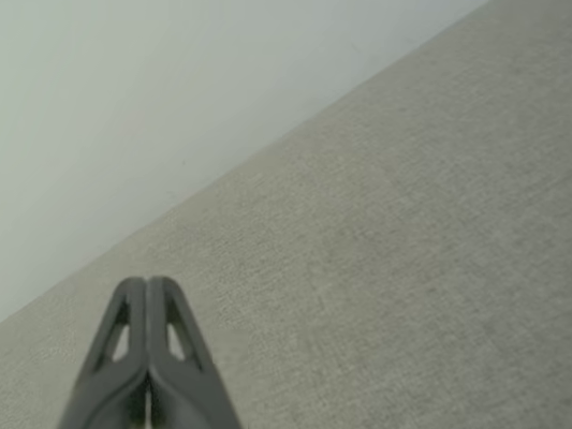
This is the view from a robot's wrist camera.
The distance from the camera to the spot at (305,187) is 38.5cm.
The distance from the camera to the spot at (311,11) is 62.4cm.
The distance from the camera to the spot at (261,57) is 63.2cm.
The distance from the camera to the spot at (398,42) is 66.0cm.
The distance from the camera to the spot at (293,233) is 34.4cm.
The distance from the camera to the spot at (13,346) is 42.6cm.
